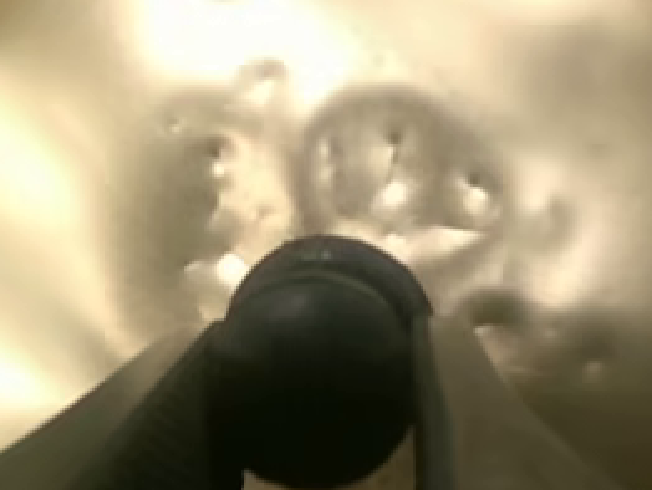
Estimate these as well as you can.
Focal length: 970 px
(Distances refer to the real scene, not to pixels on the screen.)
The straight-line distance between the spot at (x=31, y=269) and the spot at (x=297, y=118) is 1.8 in.
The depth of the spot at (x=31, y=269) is 5.9 in.
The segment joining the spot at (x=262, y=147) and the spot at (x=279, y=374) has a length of 1.4 in.
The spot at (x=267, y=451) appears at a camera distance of 4.9 in.
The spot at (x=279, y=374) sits 4.8 in from the camera.
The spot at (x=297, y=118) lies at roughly 5.6 in from the camera.
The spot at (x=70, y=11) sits 5.7 in from the camera.
